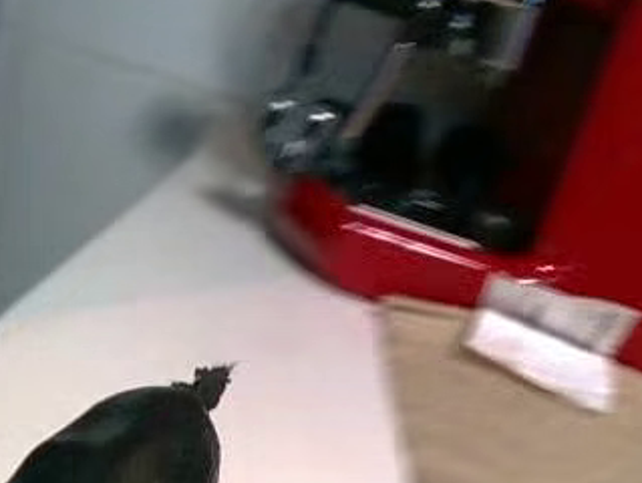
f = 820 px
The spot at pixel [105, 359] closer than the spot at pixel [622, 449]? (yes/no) yes
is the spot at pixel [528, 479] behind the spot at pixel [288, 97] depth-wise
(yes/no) no
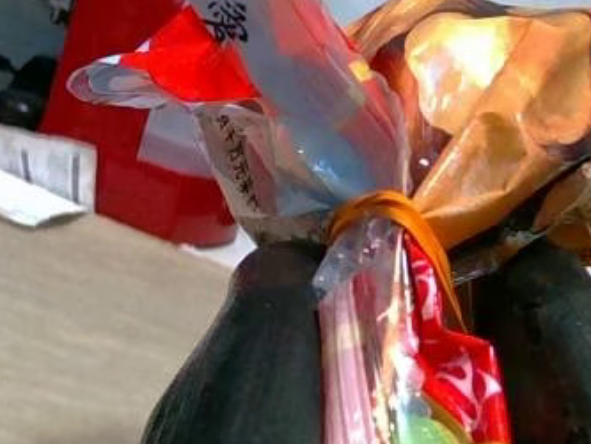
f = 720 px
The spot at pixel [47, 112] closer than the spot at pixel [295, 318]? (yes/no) no
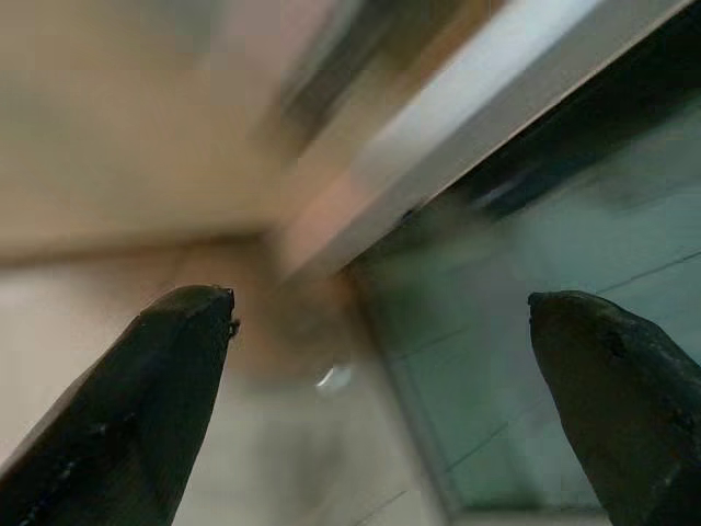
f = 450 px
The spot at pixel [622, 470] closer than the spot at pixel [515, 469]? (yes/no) yes
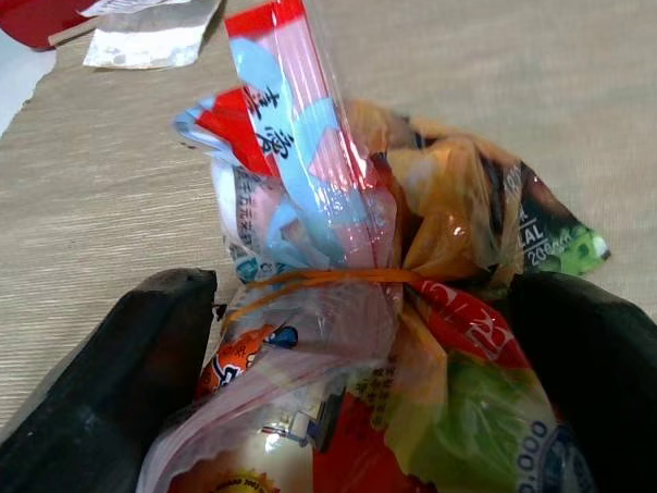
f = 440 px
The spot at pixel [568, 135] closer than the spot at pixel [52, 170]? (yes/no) yes
